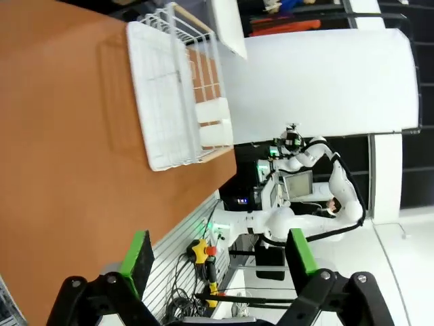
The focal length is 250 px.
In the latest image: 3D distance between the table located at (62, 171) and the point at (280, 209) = 95 cm
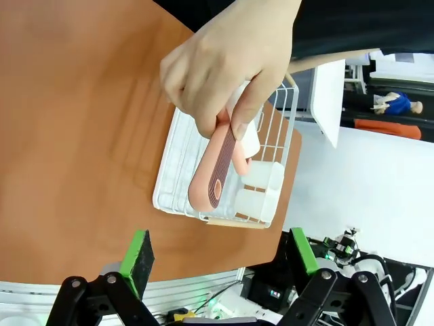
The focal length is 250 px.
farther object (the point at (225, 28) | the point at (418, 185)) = The point at (418, 185)
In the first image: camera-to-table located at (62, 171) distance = 38 cm
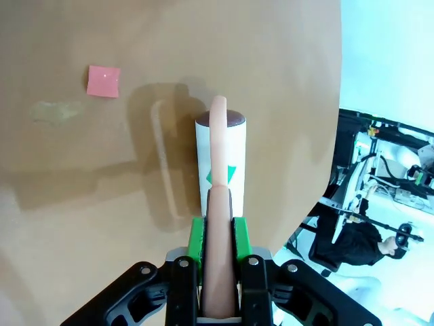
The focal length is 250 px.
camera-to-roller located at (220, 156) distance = 16 cm
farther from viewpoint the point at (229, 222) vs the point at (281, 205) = The point at (281, 205)
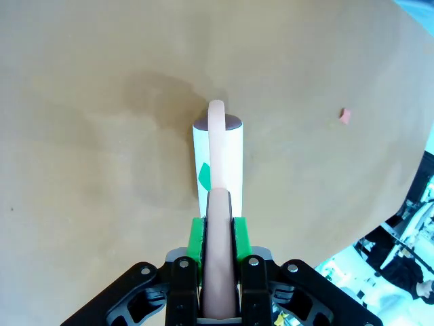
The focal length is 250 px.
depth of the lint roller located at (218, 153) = 15 cm
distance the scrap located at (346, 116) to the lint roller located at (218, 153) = 26 cm
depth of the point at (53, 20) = 13 cm
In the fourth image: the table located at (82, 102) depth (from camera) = 17 cm
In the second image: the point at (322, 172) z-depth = 170 cm
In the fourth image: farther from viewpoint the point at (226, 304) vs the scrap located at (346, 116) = The scrap located at (346, 116)
